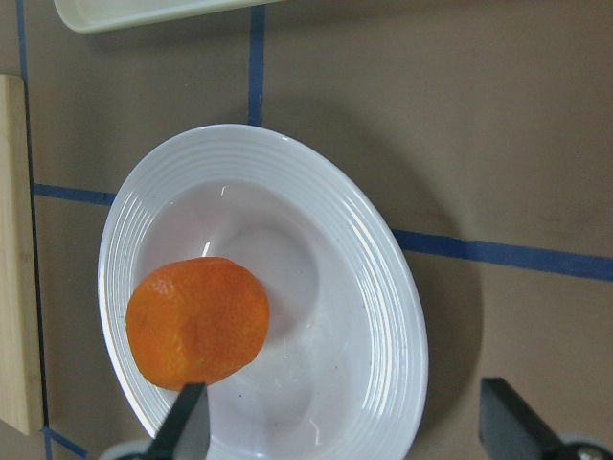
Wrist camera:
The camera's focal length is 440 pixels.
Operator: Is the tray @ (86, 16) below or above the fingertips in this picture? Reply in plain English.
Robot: The tray @ (86, 16) appears above the fingertips in the picture.
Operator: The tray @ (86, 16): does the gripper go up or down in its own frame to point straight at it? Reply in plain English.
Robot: To aim directly at the tray @ (86, 16), the end effector must shift, in its own frame, up.
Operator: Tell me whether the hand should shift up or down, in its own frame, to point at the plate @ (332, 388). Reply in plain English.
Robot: For pointing at the plate @ (332, 388), the required vertical shift in the gripper's frame is down.
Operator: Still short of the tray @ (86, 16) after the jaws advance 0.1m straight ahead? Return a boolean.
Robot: True
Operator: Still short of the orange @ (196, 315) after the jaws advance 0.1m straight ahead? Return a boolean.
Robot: False
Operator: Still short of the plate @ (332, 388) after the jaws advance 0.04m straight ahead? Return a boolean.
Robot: True
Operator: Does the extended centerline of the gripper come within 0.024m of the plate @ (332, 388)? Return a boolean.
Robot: False
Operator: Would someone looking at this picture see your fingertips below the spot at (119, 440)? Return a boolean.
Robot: False.
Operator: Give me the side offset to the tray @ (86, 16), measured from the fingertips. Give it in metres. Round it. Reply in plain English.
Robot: In the left-right direction, the tray @ (86, 16) is displaced from the claw by 0.17m to the left.
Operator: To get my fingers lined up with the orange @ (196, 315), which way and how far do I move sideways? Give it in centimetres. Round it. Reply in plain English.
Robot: Compared with the fingertips, the orange @ (196, 315) sits off to the side by 7cm to the left.
